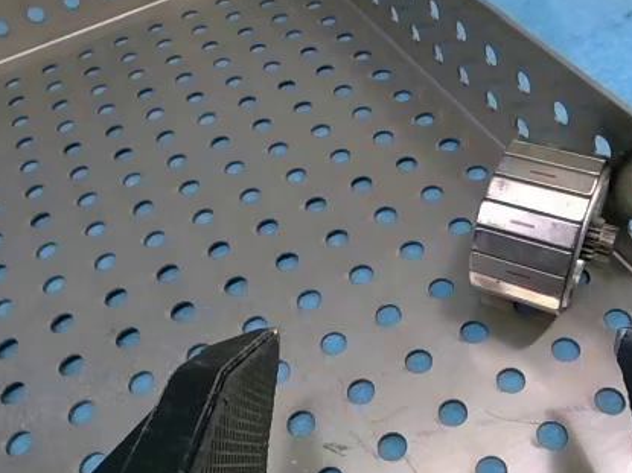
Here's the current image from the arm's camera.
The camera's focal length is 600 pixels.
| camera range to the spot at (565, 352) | 12.8 centimeters |
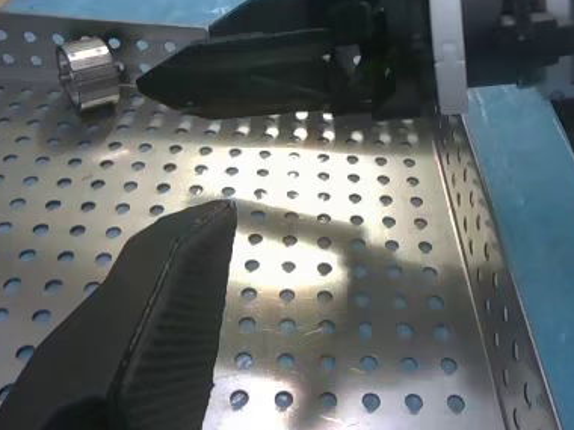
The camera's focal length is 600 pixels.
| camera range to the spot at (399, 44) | 20.4 centimeters |
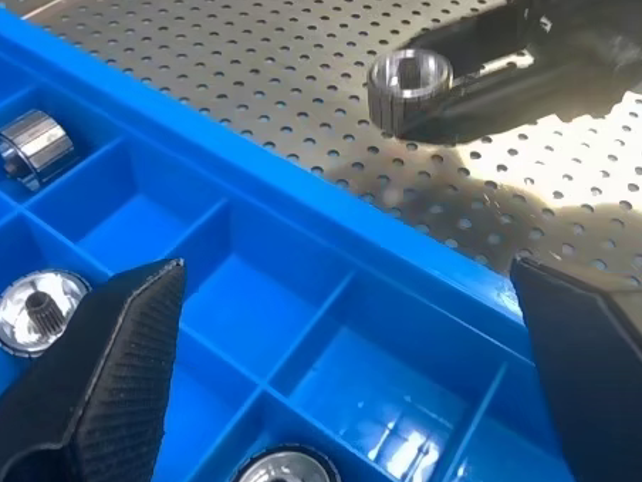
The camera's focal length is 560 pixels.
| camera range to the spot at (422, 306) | 18.0 centimeters |
